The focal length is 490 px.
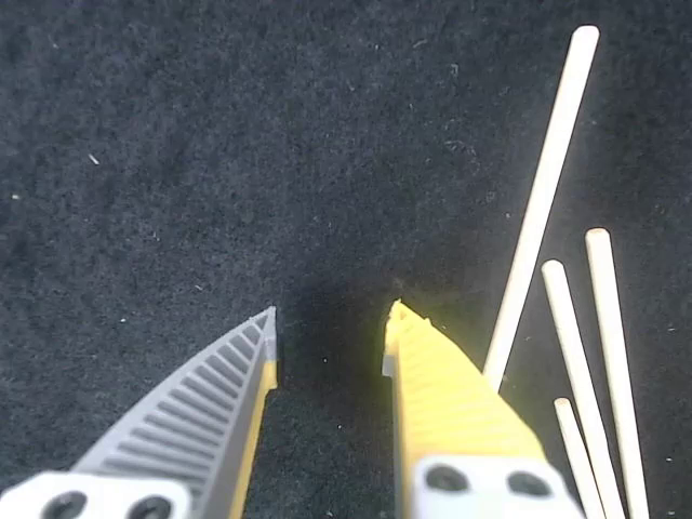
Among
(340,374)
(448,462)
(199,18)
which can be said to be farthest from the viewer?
(340,374)

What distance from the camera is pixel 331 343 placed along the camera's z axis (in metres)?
0.143

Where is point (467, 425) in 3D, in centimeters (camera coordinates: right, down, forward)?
(2.3, 3.0, 8.6)

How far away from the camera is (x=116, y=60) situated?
12.2 centimetres

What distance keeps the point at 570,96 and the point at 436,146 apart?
0.036 meters

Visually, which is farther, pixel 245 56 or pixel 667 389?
pixel 667 389

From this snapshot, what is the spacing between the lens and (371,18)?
0.399 feet

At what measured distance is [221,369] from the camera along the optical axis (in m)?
0.103

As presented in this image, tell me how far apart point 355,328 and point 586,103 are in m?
0.086

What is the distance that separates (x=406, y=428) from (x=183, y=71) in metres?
0.098

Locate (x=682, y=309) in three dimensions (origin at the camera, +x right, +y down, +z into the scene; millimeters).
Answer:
(103, 17, 145)

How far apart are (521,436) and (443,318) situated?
0.060 metres

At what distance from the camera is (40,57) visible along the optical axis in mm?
121

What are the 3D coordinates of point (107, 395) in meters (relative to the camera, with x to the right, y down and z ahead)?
(-0.066, 0.041, 0.144)

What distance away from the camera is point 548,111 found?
129 mm

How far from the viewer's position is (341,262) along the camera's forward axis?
0.449ft

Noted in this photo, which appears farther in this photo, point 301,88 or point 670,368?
point 670,368

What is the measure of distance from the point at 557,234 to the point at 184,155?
10.3cm

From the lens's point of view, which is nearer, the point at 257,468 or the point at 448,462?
the point at 448,462

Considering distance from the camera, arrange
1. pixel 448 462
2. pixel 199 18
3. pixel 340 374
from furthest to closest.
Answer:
pixel 340 374 > pixel 199 18 > pixel 448 462

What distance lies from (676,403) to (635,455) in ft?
0.068

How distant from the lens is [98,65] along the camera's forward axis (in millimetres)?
122

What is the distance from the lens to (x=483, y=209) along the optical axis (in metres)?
0.135
